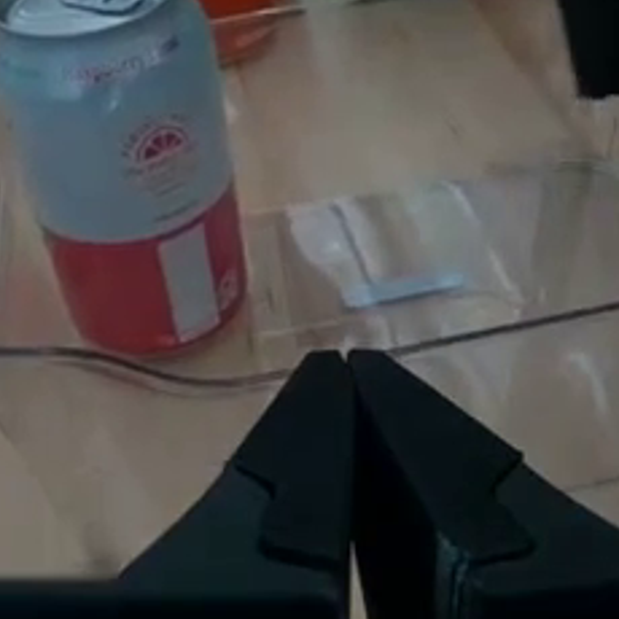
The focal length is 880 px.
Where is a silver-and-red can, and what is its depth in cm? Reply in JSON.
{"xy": [106, 76], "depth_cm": 22.8}
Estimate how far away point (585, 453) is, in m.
0.260
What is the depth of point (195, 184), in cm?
25.4
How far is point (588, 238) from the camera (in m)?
0.330
